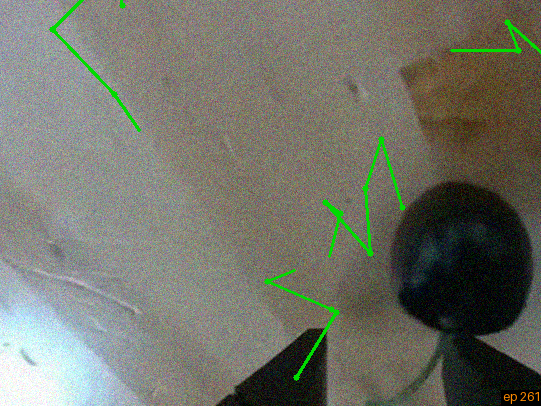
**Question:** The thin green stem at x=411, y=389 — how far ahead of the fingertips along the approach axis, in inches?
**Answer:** Approx. 1.4 inches.

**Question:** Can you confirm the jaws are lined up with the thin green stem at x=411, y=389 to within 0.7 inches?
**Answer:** no

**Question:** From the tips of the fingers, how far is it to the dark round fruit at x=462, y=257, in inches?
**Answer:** About 1.0 inches.

